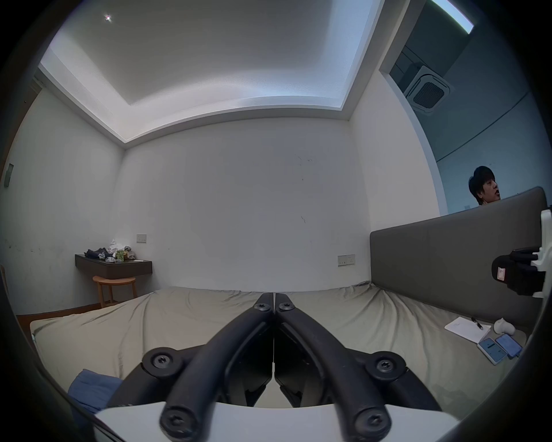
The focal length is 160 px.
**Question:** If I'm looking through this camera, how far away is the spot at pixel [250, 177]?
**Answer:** around 1.56m

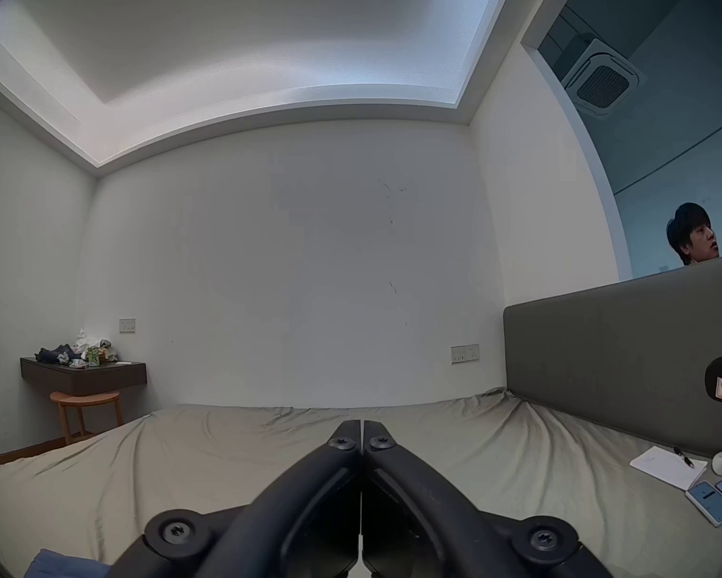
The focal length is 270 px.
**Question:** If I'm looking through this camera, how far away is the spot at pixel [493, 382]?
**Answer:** around 1.40m

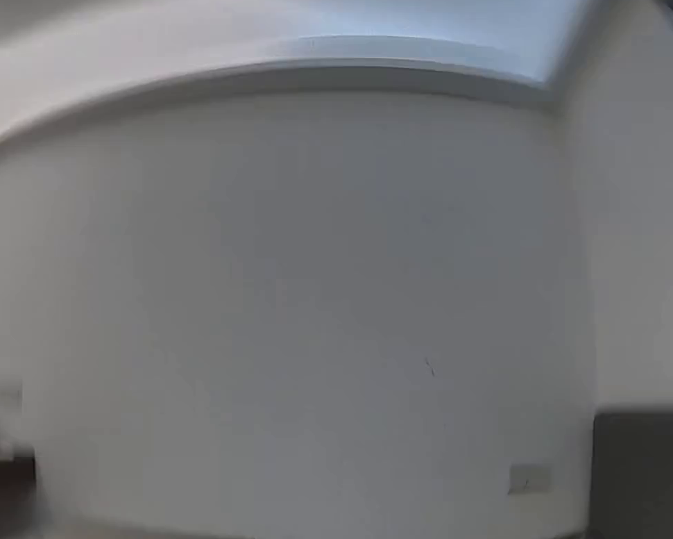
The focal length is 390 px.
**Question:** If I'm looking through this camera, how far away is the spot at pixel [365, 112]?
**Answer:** around 1.68m

